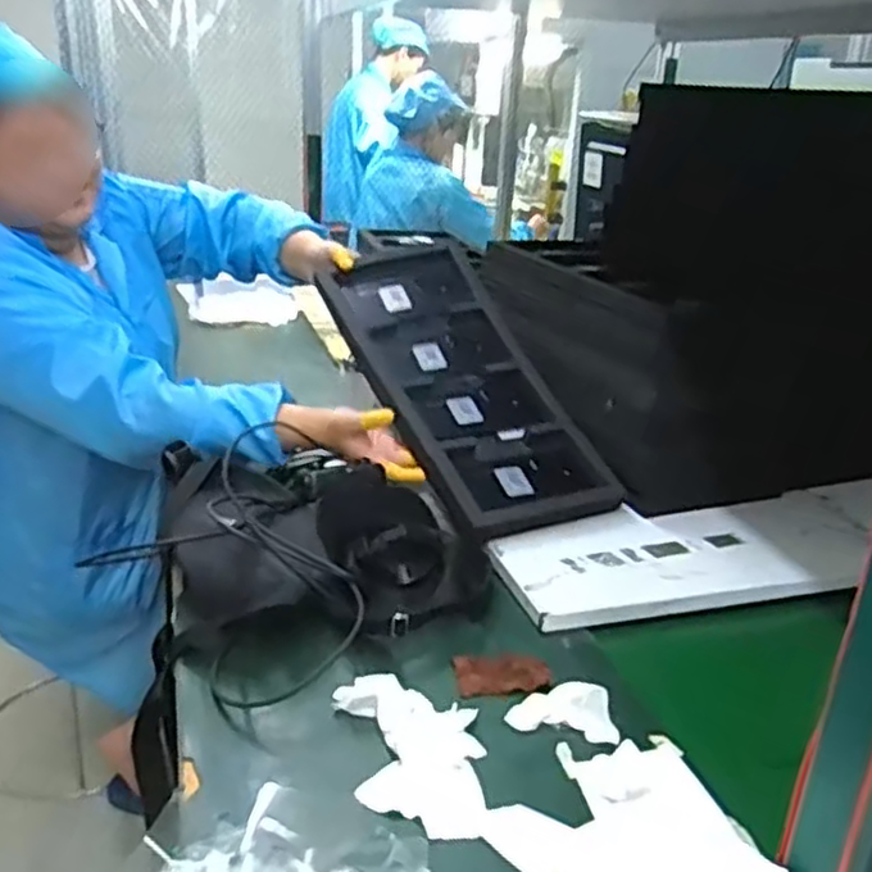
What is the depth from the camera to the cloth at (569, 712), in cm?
70.8
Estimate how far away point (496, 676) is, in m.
0.762
